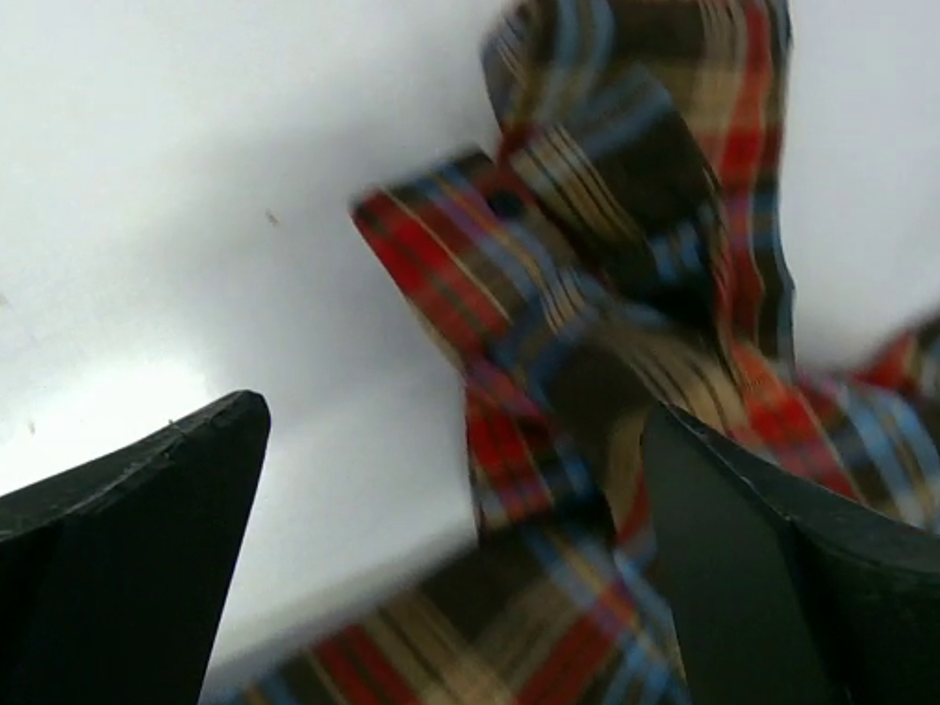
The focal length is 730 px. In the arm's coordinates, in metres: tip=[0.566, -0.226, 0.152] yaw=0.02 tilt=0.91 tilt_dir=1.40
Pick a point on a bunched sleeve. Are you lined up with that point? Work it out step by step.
Bunched sleeve: at (629, 197)
Where the gripper would land if lowered straight down: (382, 378)
Offset right in the picture ≈ 0.076 m
Offset up in the picture ≈ 0.062 m
Picture right, in the arm's axes = (cos(yaw), sin(yaw)) = (cos(0.02), sin(0.02)) = (1.000, 0.020)
Picture up, in the arm's axes = (-sin(yaw), cos(yaw)) = (-0.020, 1.000)
Move = offset right · picture right + offset up · picture up = 0.076 · (1.000, 0.020) + 0.062 · (-0.020, 1.000) = (0.075, 0.064) m
Target = tip + move = (0.566, -0.226) + (0.075, 0.064) = (0.641, -0.162) m
Distance to move = √(0.075² + 0.064²) = 0.099 m
Lined up (within 0.02 m)? 0.099 ≥ 0.02, so no
